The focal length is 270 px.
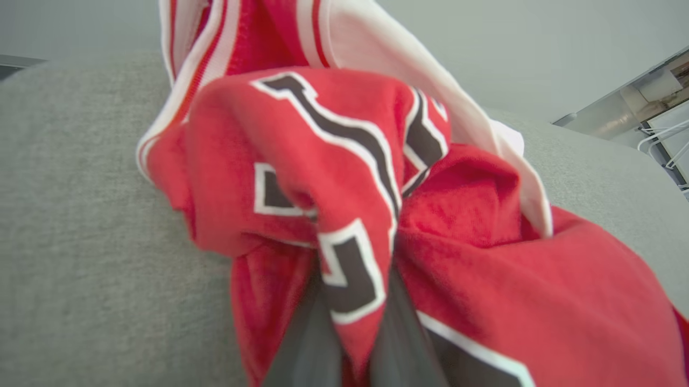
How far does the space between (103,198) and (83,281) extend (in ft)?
0.072

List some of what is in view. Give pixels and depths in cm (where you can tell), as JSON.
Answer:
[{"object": "red jersey", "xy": [334, 177]}, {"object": "seat", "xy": [81, 241], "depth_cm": 6.5}]

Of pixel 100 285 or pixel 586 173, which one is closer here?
pixel 100 285

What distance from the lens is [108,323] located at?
2.37 inches

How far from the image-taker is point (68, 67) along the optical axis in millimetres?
89

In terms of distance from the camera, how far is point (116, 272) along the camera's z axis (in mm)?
65

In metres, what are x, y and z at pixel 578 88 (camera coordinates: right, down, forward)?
(0.567, -0.253, 0.614)

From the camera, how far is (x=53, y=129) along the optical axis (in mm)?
76

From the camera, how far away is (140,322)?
0.203ft

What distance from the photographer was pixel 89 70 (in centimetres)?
8.9

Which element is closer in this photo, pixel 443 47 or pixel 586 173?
pixel 586 173

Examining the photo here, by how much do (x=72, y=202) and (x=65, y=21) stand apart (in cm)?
40.2

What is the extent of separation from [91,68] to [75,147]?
37 mm

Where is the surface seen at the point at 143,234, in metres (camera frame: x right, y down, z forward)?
(-0.054, 0.011, 0.070)

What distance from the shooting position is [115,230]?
0.224ft

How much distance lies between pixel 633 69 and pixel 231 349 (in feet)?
3.047

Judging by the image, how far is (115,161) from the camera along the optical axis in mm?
76

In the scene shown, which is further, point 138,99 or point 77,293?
point 138,99
